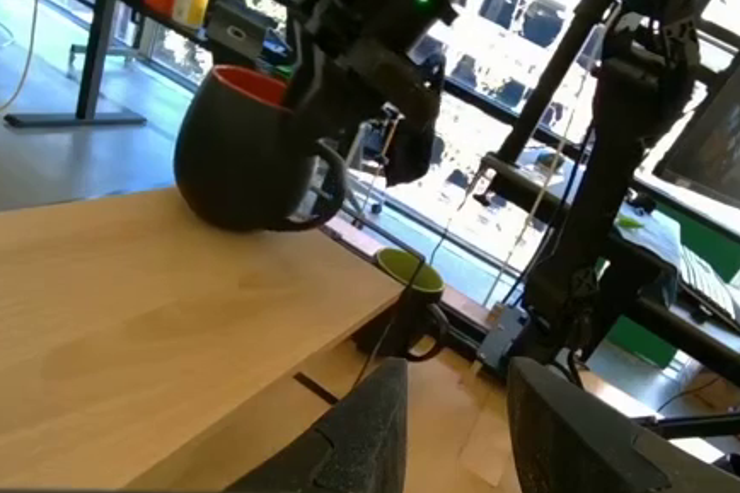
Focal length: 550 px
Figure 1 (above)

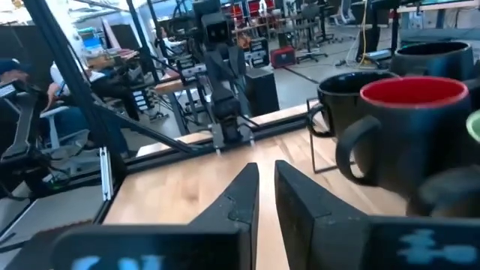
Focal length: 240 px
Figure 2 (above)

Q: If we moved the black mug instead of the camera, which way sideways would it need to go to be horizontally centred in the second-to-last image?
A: Right.
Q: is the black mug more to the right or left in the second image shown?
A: Right.
